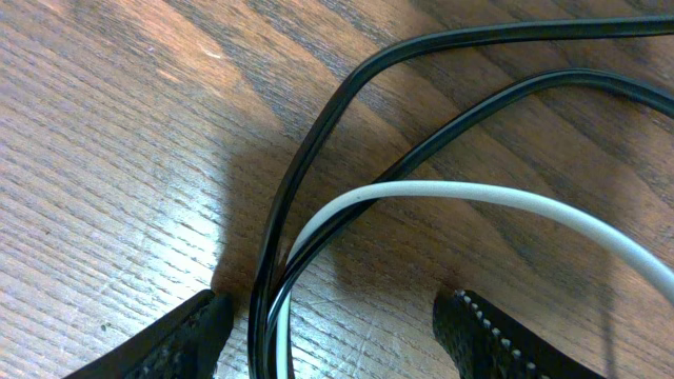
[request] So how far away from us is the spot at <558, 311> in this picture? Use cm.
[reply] 9.7 cm from the camera.
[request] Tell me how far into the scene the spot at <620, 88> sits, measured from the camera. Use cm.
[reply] Maybe 8.6 cm.
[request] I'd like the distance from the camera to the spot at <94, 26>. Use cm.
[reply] 8.5 cm.
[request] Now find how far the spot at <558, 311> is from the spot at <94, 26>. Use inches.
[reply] approx 5.8 in
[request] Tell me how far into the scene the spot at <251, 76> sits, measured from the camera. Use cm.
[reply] I'd say 8.7 cm.
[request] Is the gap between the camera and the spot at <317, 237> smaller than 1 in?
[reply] No
